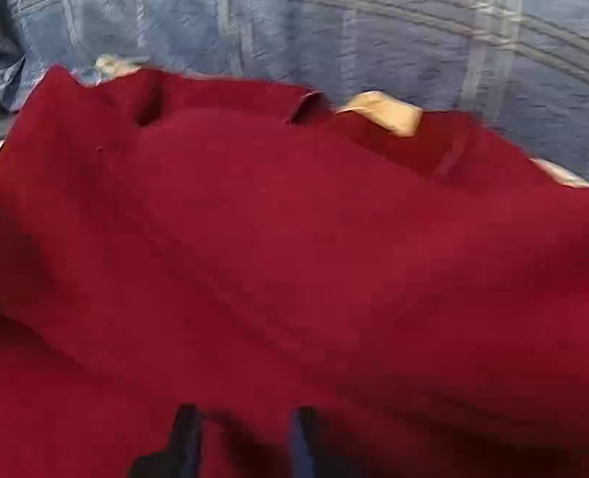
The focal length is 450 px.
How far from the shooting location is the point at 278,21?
9.69 inches

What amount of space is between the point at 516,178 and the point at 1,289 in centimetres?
24.8

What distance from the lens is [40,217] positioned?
0.176m

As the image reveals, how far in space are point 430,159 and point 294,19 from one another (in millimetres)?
112

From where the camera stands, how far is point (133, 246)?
0.546 feet

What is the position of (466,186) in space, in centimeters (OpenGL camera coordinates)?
(8.3, 2.7, -20.6)

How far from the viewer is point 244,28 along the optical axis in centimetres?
25.7

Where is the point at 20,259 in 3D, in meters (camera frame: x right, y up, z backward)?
(-0.119, -0.006, -0.170)

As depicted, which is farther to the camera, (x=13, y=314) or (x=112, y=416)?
(x=13, y=314)

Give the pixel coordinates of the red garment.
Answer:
(231, 255)

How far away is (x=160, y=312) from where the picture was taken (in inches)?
5.89

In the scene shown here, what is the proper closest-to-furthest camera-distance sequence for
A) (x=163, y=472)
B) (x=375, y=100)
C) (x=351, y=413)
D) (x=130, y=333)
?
(x=163, y=472)
(x=351, y=413)
(x=130, y=333)
(x=375, y=100)

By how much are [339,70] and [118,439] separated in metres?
0.224

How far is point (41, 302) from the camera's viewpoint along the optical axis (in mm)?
161

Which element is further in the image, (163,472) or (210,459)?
(210,459)

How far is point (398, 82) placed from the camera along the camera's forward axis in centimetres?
24.1

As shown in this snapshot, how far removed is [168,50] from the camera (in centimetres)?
28.5

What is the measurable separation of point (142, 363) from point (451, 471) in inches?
4.17
